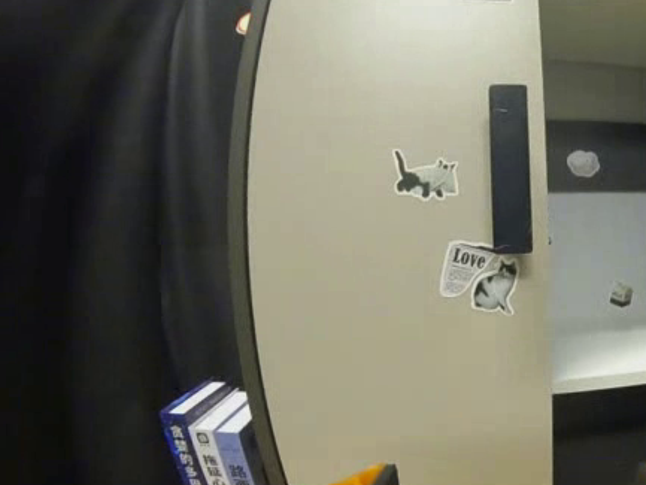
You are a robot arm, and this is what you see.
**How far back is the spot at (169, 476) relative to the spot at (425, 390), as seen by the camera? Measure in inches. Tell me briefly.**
The spot at (169, 476) is 15 inches farther back.

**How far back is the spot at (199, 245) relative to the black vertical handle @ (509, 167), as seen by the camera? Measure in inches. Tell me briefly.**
The spot at (199, 245) is 21 inches farther back.

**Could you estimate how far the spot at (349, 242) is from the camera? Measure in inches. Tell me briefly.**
15 inches, roughly.

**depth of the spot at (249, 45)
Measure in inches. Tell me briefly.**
I'd estimate 16 inches.

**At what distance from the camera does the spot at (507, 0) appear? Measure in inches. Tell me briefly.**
Somewhere near 13 inches.

